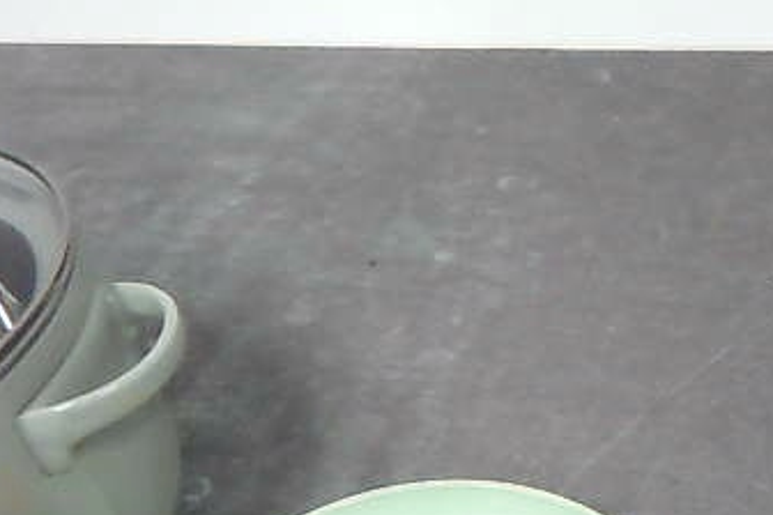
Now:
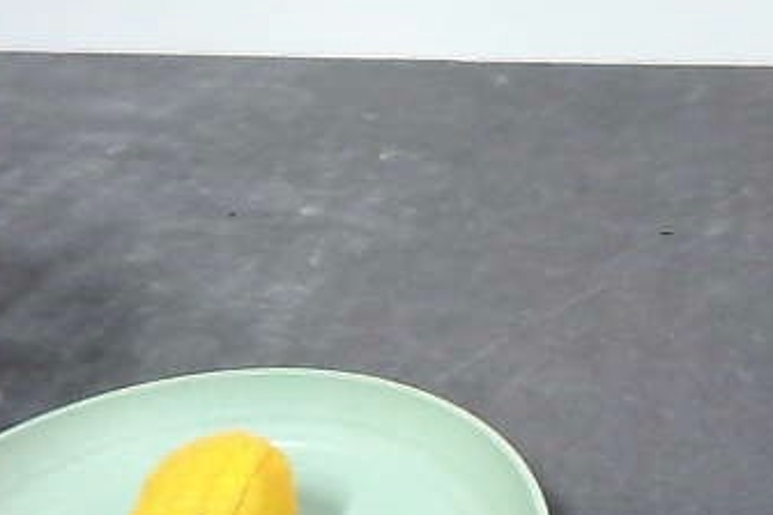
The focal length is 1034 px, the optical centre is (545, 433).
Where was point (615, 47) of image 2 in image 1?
[715, 33]
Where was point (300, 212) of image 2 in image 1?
[434, 259]
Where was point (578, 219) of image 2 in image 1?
[696, 265]
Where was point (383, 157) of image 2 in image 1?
[501, 185]
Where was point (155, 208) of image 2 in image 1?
[300, 255]
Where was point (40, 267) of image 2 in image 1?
[211, 332]
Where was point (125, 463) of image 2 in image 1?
out of view
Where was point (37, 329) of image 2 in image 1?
[225, 407]
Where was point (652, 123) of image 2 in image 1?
[758, 134]
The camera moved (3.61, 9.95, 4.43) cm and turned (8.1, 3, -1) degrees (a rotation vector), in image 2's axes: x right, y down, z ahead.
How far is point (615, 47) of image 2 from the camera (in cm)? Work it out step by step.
Same point in image 1: (715, 33)
Lens distortion: small
Without the rotation = (715, 33) rotated by (-8.1, -3, 1) degrees = (659, 198)
Parallax in y = 198 - 47 = 151 px
Pixels from centre = 198 - 433 = -235 px
Depth = (focal length * move down - pixels from centre * move ahead) / parallax = (1034 * 9.95 - (-235) * 4.43) / 151 = (10288.3 - (-1041.05)) / 151 = 11329.35 / 151 = 75.0 cm
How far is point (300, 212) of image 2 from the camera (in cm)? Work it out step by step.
Same point in image 1: (434, 259)
Lens distortion: small
Without the rotation = (434, 259) rotated by (-8.1, -3, 1) degrees = (382, 404)
Parallax in y = 404 - 212 = 192 px
Pixels from centre = 404 - 433 = -29 px
Depth = (focal length * move down - pixels from centre * move ahead) / parallax = (1034 * 9.95 - (-29) * 4.43) / 192 = (10288.3 - (-128.47)) / 192 = 10416.77 / 192 = 54.3 cm
